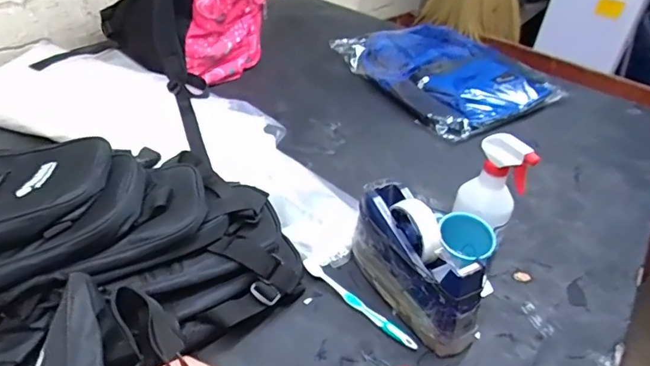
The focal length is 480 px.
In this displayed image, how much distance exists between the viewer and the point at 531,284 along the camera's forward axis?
0.656 m

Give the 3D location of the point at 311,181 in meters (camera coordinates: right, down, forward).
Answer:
(-0.021, -0.002, 0.750)

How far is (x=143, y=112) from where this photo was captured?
0.839 metres

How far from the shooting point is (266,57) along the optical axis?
1.165 meters

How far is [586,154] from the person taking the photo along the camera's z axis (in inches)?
36.17

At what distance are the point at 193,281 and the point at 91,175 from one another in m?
0.157

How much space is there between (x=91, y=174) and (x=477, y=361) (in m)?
0.485

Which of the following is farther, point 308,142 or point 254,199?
point 308,142

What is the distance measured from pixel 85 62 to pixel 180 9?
0.214m

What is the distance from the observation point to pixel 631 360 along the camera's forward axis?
1.437 m

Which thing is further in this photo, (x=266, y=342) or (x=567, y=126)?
(x=567, y=126)

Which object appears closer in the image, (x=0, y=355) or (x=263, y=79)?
(x=0, y=355)

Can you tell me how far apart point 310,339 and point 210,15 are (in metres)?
0.640

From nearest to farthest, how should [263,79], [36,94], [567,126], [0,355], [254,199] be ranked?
[0,355], [254,199], [36,94], [567,126], [263,79]

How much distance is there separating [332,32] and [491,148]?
2.449 ft

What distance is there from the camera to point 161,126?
806 millimetres

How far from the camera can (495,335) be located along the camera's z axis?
58.4cm

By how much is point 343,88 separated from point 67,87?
553mm

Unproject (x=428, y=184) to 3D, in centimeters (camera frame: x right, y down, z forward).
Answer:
(17.9, 0.2, 81.3)

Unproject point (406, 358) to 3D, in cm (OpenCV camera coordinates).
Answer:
(9.5, 20.5, 55.3)

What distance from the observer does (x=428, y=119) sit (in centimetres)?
97.9

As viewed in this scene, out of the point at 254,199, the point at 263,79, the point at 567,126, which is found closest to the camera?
the point at 254,199

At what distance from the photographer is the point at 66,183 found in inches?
20.02
